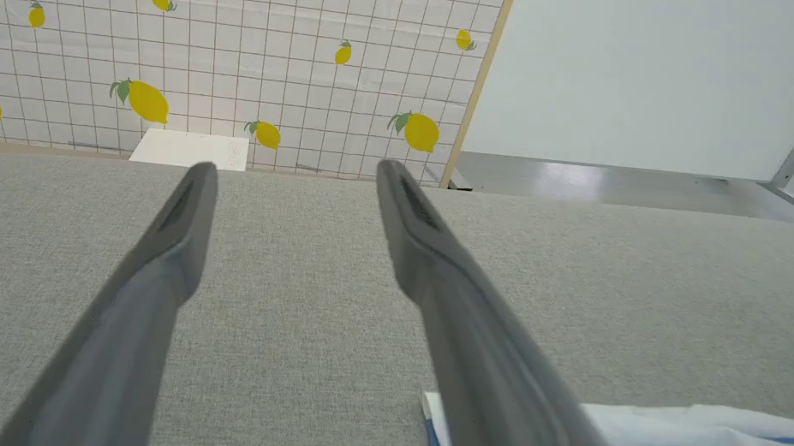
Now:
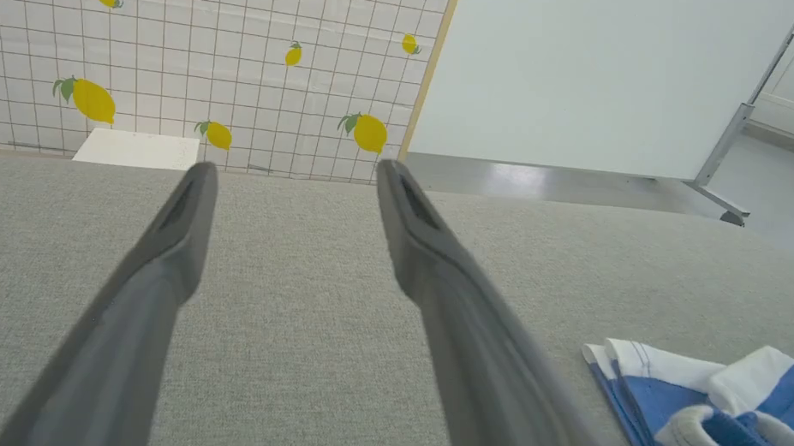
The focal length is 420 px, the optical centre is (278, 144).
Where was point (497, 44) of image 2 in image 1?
[556, 37]
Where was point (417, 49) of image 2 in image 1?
[472, 45]
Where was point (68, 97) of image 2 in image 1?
[124, 98]
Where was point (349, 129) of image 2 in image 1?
[399, 128]
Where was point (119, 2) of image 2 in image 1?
[172, 6]
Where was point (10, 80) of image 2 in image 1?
[70, 83]
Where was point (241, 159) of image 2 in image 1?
[290, 159]
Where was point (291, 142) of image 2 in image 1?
[340, 141]
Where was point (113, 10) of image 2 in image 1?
[167, 13]
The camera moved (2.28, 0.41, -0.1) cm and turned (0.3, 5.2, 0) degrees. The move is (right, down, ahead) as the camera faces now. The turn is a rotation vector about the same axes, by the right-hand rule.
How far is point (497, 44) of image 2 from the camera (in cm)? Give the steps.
Same point in image 1: (556, 37)
Lens distortion: small
Corrected for the turn = (556, 37) rotated by (-0.3, -5.2, 0) degrees = (504, 45)
Shift in x = 504 - 497 = 7 px, too small to triangulate
Depth ≈ 106.6 cm
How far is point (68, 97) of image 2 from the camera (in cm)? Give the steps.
Same point in image 1: (124, 98)
Lens distortion: small
Corrected for the turn = (124, 98) rotated by (-0.3, -5.2, 0) degrees = (79, 98)
Shift in x = 79 - 68 = 11 px
Pixels from centre = 79 - 278 = -199 px
Depth = (focal length × move right - pixels from centre × move ahead) / shift = (420 × 2.28 - (-199) × (-0.1)) / 11 = (957.6 - 19.9) / 11 = 937.7 / 11 = 85.2 cm
